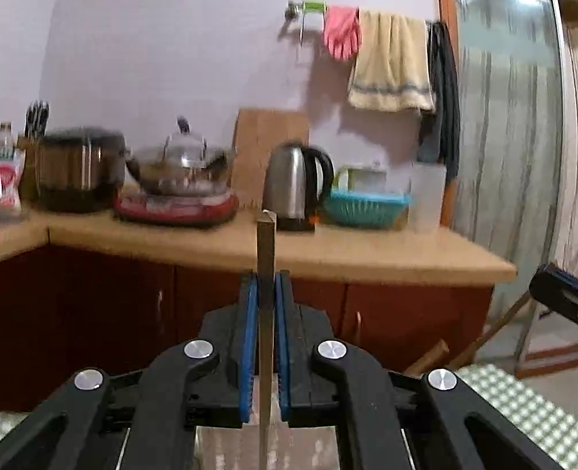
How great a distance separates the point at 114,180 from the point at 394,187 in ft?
3.12

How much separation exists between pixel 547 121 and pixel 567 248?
0.67m

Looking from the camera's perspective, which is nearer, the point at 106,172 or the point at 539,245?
the point at 106,172

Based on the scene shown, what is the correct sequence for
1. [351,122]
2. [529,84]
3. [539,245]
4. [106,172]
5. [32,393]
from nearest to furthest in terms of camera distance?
[32,393]
[106,172]
[351,122]
[529,84]
[539,245]

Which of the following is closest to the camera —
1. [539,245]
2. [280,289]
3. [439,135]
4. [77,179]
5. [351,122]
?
[280,289]

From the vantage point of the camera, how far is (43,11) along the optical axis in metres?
1.04

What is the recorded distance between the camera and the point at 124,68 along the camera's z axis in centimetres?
116.7

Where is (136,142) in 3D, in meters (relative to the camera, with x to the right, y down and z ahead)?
(-0.585, -0.348, 1.228)

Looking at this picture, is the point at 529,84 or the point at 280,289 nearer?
the point at 280,289

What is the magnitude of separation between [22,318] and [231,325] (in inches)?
32.39

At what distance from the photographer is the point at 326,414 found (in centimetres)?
7.1

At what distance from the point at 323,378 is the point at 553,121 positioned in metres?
1.99

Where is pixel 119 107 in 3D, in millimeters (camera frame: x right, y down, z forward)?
(-666, -490, 1200)

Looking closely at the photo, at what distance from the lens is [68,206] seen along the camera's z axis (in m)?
0.83

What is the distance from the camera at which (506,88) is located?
1376 mm

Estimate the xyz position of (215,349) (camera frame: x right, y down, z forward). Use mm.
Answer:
(-17, 28, 81)

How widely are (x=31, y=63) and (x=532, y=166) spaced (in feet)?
7.91

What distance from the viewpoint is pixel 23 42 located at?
38.92 inches

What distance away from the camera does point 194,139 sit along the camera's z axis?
0.84 m

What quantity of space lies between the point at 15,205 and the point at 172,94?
70.1cm

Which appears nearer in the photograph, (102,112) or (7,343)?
(7,343)

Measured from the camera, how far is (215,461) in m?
0.32

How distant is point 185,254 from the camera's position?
0.71 meters
